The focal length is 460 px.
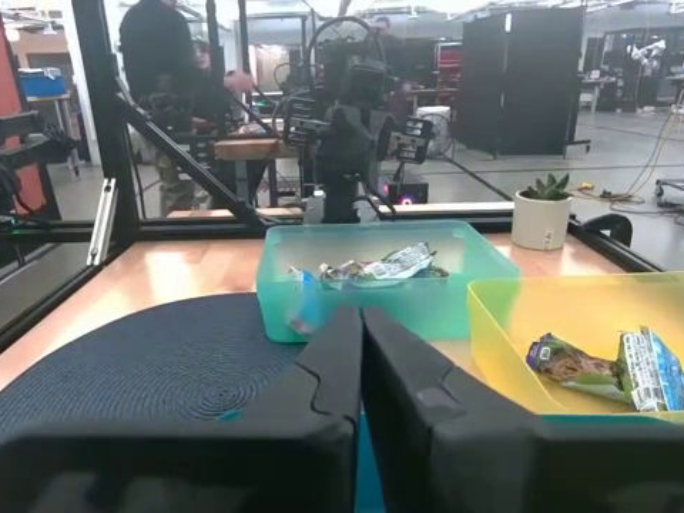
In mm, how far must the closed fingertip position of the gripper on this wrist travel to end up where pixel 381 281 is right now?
327

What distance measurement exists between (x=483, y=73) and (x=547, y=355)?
220.54 inches

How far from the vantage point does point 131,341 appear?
0.46m

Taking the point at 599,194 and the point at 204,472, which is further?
the point at 599,194

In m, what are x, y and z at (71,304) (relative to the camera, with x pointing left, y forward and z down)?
(0.334, 0.545, 0.059)

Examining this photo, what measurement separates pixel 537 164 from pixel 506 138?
1.548 ft

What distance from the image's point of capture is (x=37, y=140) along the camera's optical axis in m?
0.87

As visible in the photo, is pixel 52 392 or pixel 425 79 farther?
pixel 425 79

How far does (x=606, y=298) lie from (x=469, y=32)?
5602 millimetres

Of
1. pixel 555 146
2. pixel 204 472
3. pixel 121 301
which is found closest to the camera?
pixel 204 472

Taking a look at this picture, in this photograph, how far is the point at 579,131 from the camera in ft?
18.17

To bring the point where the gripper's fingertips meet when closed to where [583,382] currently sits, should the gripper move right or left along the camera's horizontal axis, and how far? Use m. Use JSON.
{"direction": "right", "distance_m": 0.188}

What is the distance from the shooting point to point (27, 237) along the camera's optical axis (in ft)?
2.51

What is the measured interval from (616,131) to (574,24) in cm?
131.5

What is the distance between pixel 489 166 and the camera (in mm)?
5335

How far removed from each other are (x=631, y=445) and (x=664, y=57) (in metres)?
6.06

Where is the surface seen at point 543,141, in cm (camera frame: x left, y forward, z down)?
(-229.5, 535.0, -131.0)

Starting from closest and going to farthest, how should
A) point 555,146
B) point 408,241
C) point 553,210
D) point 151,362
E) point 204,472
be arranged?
point 204,472 < point 151,362 < point 408,241 < point 553,210 < point 555,146

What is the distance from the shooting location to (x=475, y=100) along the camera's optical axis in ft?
17.90

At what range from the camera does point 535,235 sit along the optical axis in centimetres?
68.4

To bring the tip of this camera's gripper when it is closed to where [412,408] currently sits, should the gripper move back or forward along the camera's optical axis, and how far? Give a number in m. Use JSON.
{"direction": "back", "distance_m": 0.042}

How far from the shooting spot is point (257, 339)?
457 mm

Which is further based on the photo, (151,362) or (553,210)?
(553,210)

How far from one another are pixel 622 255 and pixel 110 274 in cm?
69.9

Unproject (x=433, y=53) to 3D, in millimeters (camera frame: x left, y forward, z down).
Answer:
(-1044, 5273, -2319)

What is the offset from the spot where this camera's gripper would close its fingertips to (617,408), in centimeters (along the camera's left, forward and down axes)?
(-20.6, 25.1, 9.8)

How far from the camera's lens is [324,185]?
742 millimetres
